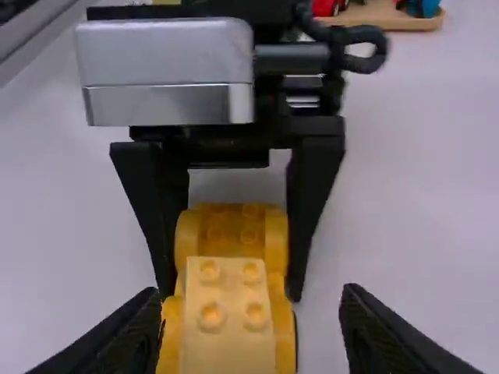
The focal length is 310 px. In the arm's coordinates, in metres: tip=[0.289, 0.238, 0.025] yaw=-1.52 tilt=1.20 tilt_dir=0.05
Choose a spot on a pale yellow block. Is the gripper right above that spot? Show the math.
Pale yellow block: at (228, 336)
Where the gripper would land: (252, 319)
Offset right in the image ~ -0.008 m
Offset up in the image ~ -0.006 m
Image right, in the arm's axes = (cos(yaw), sin(yaw)) = (cos(-1.52), sin(-1.52)) = (0.051, -0.999)
Image up, in the arm's axes = (-sin(yaw), cos(yaw)) = (0.999, 0.051)
Move = offset right * image right + offset up * image up = -0.008 * (0.051, -0.999) + (-0.006) * (0.999, 0.051) = (-0.006, 0.008) m
Goal = tip + move = (0.289, 0.238) + (-0.006, 0.008) = (0.283, 0.246) m
Distance to move = sqrt((-0.006)**2 + 0.008**2) = 0.010 m
Lined up (within 0.02 m)? 0.010 < 0.02, so yes
